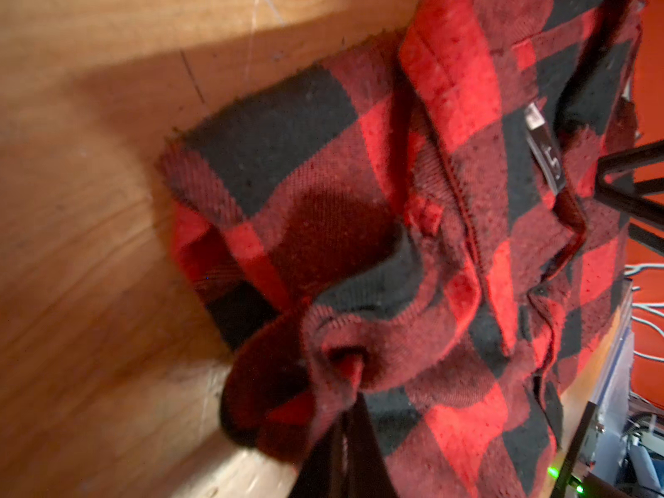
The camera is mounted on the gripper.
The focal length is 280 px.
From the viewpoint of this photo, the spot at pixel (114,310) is 6.9 centimetres away.
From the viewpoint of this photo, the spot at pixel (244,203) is 7.0 centimetres away.
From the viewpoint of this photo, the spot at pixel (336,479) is 6.1 centimetres away.
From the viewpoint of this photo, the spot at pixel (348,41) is 9.2 centimetres away.
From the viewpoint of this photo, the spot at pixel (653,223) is 14.6 centimetres away.
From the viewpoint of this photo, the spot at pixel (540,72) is 11.6 centimetres away.
